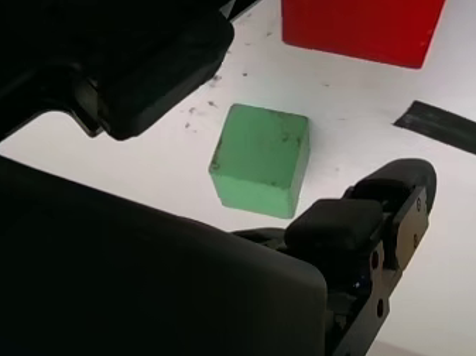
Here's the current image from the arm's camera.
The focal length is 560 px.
Which of the red block at [369, 3] or the green block at [259, 164] could be slid right, as the camera sees it, without getting any closer to the other?
[1] the red block
[2] the green block
=> 1
Turn this picture upside down. Is the green block at [259, 164] then on the left or right of the red block at [369, 3]?
[1] left
[2] right
=> 2
At a constant speed, which of the red block at [369, 3] or the green block at [259, 164] would the camera reach later if heading straight for it?
[1] the green block
[2] the red block
=> 1
With y measured upward from the image's bottom edge, which of the green block at [259, 164] or the red block at [369, 3] comes first when sorting by y ascending?
[1] the green block
[2] the red block
=> 1
If the lens is focused on the green block at [259, 164], should I tell the photographer to turn the focus farther or nearer to sharpen the red block at [369, 3]?
[1] farther
[2] nearer
=> 2
